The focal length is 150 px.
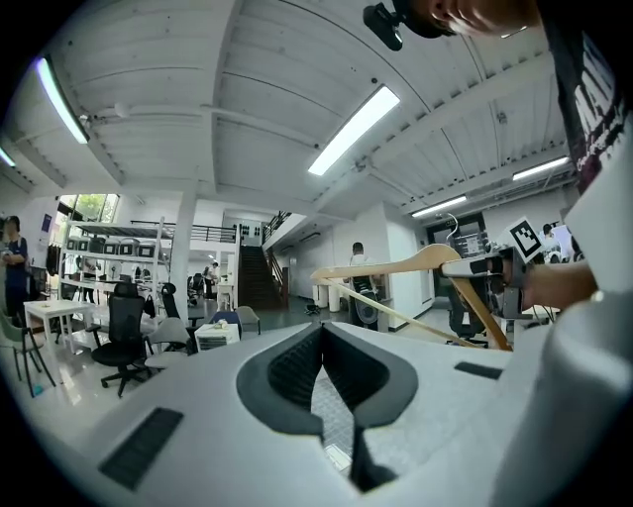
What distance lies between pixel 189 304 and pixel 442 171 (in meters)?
7.080

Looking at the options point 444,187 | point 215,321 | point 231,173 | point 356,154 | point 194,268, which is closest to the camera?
point 215,321

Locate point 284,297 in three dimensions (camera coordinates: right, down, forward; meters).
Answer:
(-0.930, 1.298, 4.249)

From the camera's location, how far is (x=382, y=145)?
1590 mm

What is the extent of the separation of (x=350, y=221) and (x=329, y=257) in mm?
1328

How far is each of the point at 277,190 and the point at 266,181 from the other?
1.089ft

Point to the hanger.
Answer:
(396,267)

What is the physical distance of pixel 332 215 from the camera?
11.242 feet

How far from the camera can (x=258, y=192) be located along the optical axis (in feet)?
8.578

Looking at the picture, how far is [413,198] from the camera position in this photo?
2945 mm

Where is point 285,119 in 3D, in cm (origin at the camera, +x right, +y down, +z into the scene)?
(-33.1, -143.3, 125.4)

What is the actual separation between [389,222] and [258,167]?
9.242 ft

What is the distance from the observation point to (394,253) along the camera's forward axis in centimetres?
301.1

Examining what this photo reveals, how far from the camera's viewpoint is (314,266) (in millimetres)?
5123

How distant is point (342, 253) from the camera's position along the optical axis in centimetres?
409.1

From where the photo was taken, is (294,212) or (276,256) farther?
(276,256)

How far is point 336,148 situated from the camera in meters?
1.282

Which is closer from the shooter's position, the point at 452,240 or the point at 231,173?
the point at 231,173
